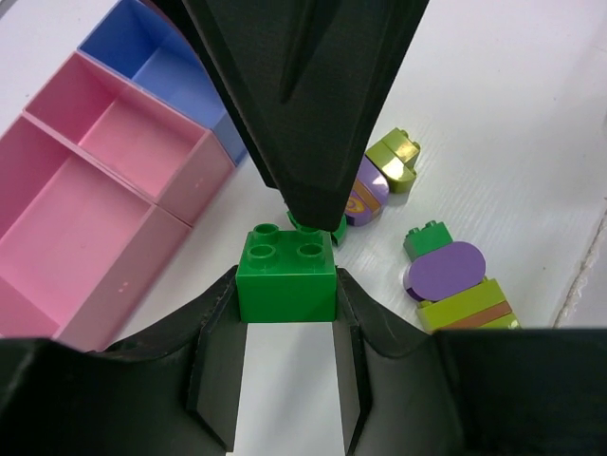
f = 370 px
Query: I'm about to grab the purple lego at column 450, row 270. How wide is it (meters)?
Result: ~0.037m.
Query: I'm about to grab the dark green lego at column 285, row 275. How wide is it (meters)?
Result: ~0.031m.
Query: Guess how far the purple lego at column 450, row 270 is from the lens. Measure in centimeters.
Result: ~29.8cm.
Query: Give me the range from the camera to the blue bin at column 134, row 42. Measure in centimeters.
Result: ~38.6cm.
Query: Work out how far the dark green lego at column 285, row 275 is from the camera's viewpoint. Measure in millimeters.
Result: ~115mm.
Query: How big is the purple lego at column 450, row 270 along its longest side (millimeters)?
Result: ~64mm.
